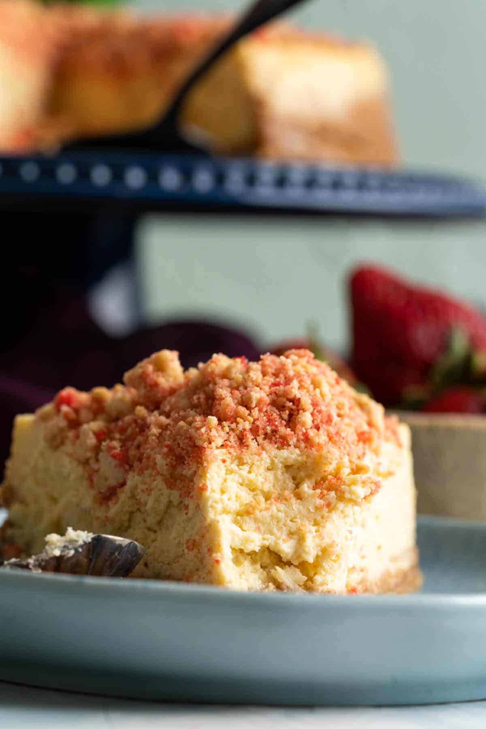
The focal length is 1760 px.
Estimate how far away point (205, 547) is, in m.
0.352
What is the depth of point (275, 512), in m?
0.360
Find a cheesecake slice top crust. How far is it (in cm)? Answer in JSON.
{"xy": [221, 420], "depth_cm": 36.2}
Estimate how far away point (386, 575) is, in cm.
38.5
